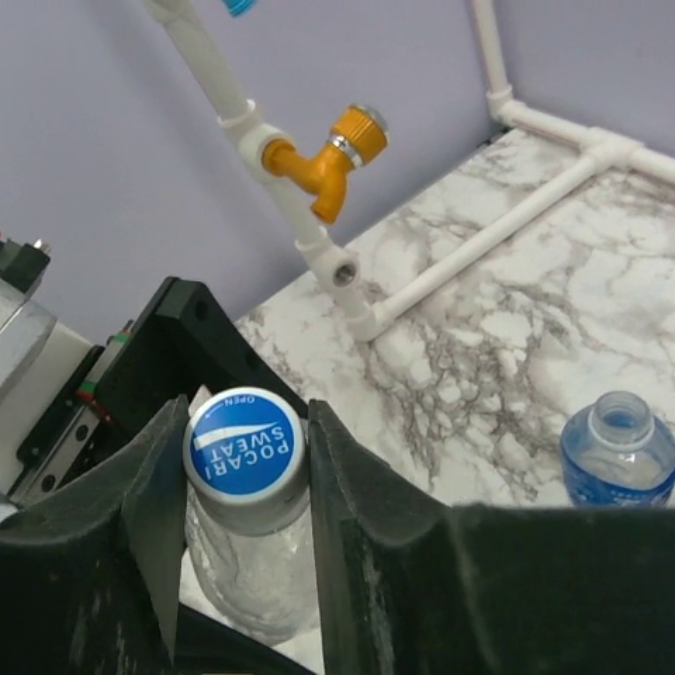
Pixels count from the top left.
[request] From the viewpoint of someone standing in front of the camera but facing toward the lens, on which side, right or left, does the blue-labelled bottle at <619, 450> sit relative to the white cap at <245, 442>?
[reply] Left
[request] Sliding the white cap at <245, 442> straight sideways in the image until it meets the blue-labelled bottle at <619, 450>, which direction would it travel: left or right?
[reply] Right
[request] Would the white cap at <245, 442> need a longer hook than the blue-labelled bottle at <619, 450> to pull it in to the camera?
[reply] No
